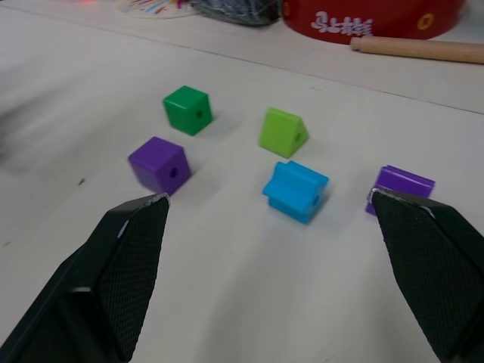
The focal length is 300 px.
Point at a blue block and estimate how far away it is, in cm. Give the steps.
Location: (295, 189)
Opposite edges: (272, 177), (321, 203)
Span in pixels = sqrt((321 - 272)**2 + (203 - 177)**2) = 55 px
Real span ~ 3.5 cm
Depth = focal length * real span / span in pixels = 300 * 3.5 / 55 = 19.1 cm
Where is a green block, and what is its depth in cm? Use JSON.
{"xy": [187, 106], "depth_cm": 24.0}
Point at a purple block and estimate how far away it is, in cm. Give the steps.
Location: (160, 166)
Opposite edges: (144, 143), (178, 187)
Span in pixels = sqrt((178 - 144)**2 + (187 - 143)**2) = 56 px
Real span ~ 3.9 cm
Depth = focal length * real span / span in pixels = 300 * 3.9 / 56 = 20.9 cm
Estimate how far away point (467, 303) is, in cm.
6.1
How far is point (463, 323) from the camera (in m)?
0.062
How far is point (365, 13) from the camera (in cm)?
34.0
